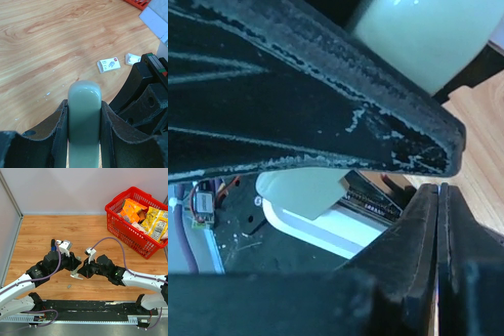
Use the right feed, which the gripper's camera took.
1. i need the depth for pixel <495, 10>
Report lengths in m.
0.058 m
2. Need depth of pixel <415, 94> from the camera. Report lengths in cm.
7.0 cm
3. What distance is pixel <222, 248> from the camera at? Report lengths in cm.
42.7 cm
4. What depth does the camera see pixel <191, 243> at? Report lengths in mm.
461 mm
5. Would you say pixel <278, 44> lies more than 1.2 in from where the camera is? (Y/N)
Y
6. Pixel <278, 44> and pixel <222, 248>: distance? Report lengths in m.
0.385 m
